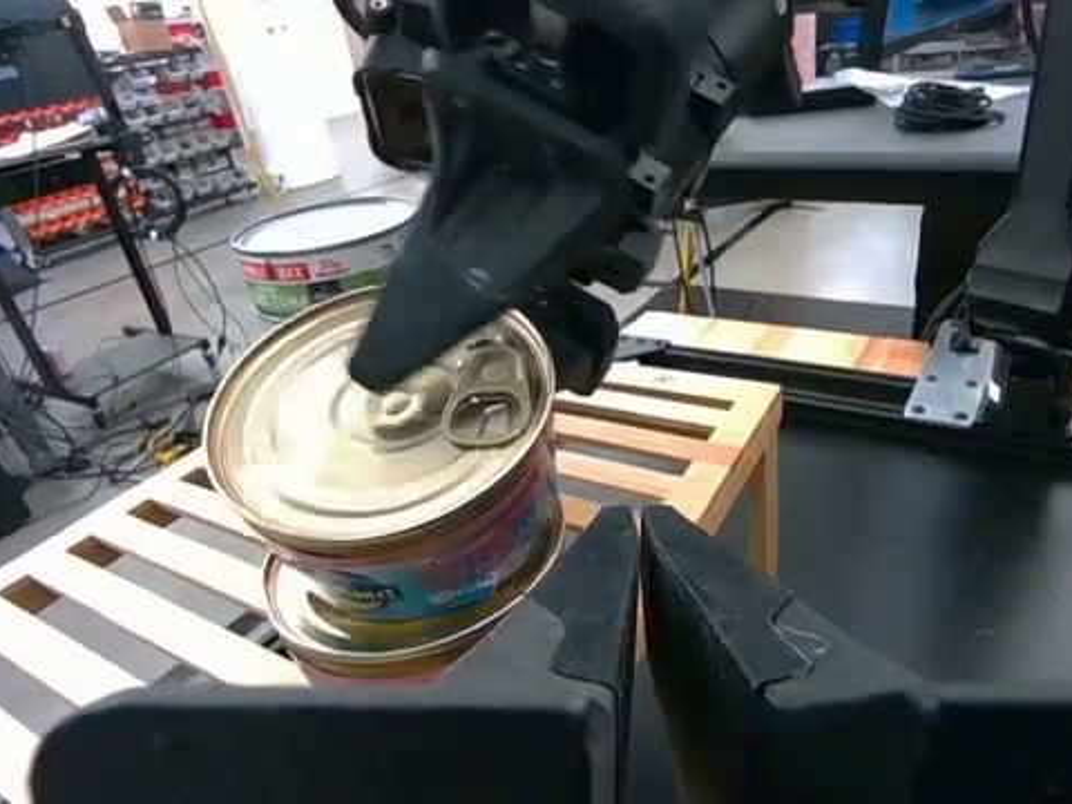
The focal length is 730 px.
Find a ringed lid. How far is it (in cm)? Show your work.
Pixel: (345, 465)
Edge pixels: (225, 492), (534, 332)
Span in the image = sqrt((534 - 225)^2 + (492 - 332)^2) = 348 px
Actual span: about 8.2 cm
Depth = focal length * actual span / span in the image = 730 * 8.2 / 348 = 17.2 cm
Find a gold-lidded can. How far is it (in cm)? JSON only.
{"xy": [389, 483], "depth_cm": 16.2}
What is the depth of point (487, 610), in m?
0.179
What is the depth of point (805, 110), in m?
1.036
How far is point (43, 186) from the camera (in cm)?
243.9
